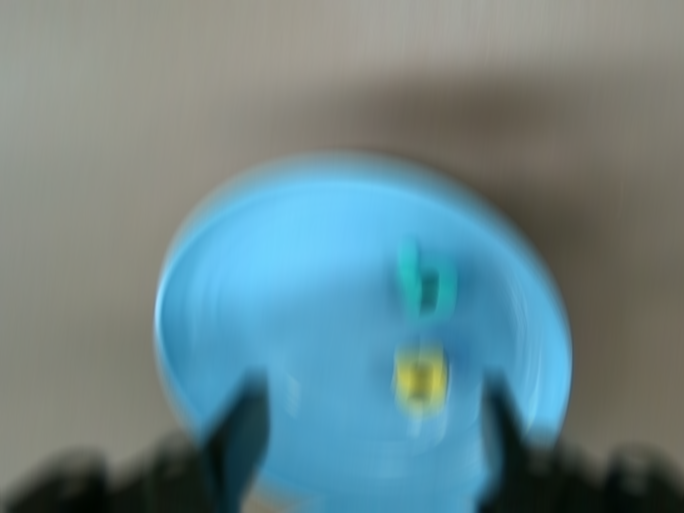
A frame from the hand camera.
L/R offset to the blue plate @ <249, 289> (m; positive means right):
-0.066
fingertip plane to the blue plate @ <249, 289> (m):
0.076
